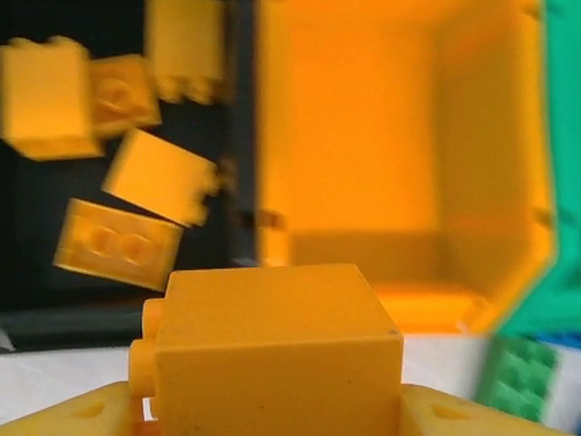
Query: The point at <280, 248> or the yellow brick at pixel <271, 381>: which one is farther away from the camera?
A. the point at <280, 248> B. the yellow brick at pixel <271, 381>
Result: A. the point at <280, 248>
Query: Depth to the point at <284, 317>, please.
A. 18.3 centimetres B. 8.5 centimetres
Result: B. 8.5 centimetres
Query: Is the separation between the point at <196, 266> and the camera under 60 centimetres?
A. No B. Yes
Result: B. Yes
